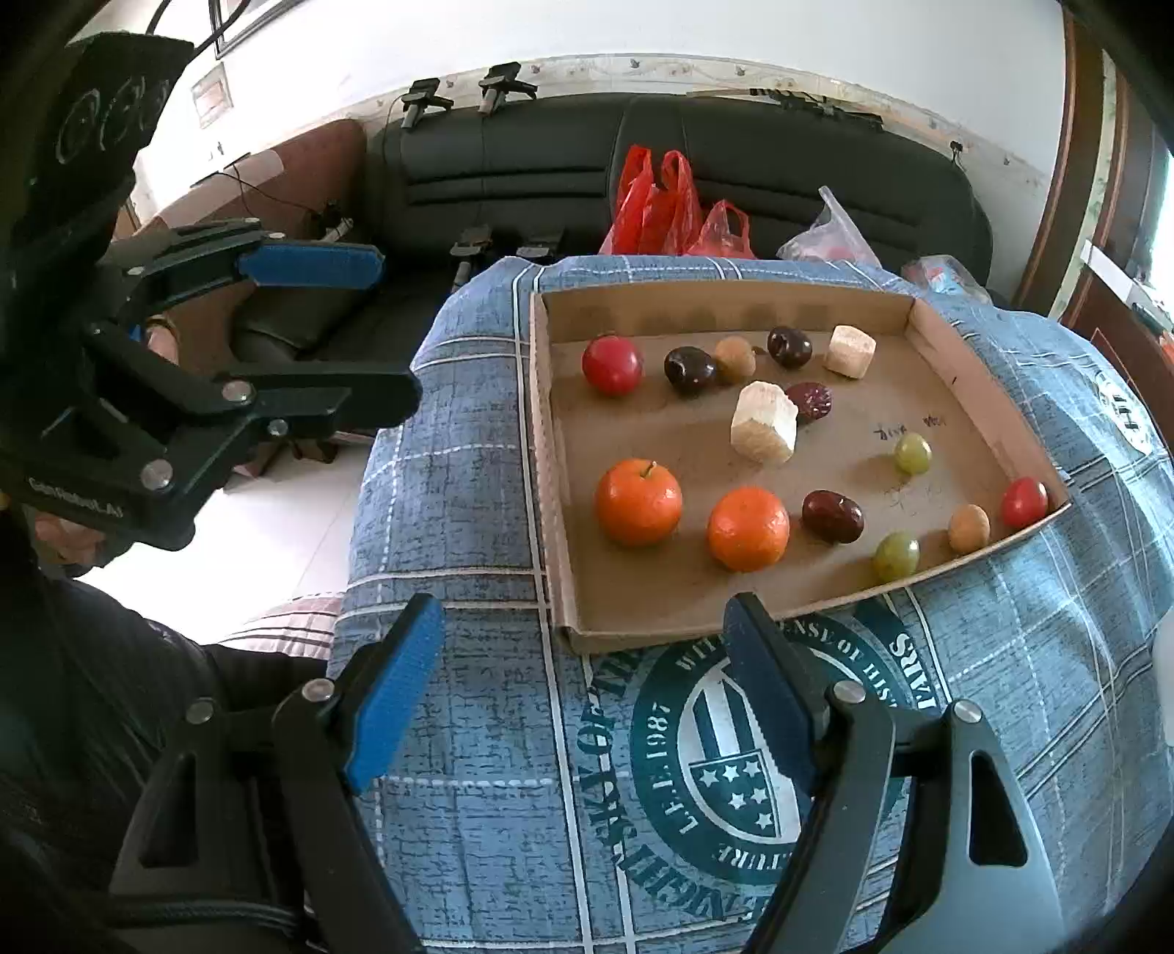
- Tell me the distance between the shallow cardboard tray at (x=546, y=470) and the red apple at (x=613, y=365). (Unit: centimeters) Answer in a sentence.
- The distance separating the shallow cardboard tray and the red apple is roughly 8.3 cm.
- Could you tell me the width of the red apple? (Unit: centimeters) Answer in a sentence.
- The physical width of the red apple comes out to 3.1 cm.
- Which is nearer to us in this shot, the shallow cardboard tray or the red apple? Answer in a sentence.
- Comparing how far the shallow cardboard tray and the red apple are from the camera, the nearer is the shallow cardboard tray.
